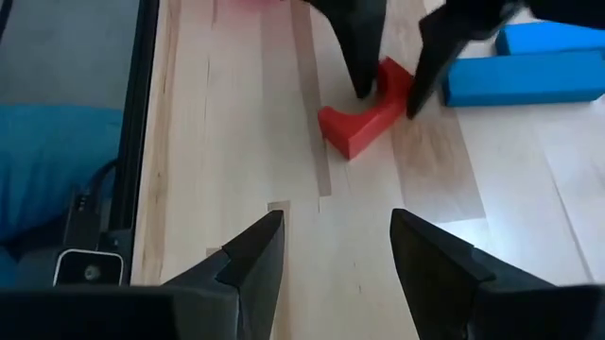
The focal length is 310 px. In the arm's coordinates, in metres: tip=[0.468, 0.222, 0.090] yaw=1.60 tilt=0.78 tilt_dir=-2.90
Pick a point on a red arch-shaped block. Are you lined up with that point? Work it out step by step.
Red arch-shaped block: pixel (368, 116)
Where the gripper would land if it went straight down: (353, 255)
Gap right in the picture: about 0.015 m
Gap up in the picture: about 0.077 m
Picture right, in the arm's axes = (cos(yaw), sin(yaw)) = (cos(1.60), sin(1.60)) = (-0.029, 1.000)
Picture up, in the arm's axes = (-sin(yaw), cos(yaw)) = (-1.000, -0.029)
Move = gap right * picture right + gap up * picture up = 0.015 * (-0.029, 1.000) + 0.077 * (-1.000, -0.029) = (-0.077, 0.013) m
Target = tip + move = (0.468, 0.222) + (-0.077, 0.013) = (0.391, 0.235) m
Distance to move = sqrt((-0.077)^2 + 0.013^2) = 0.078 m
Lined up (within 0.02 m)? 0.078 >= 0.02, so no
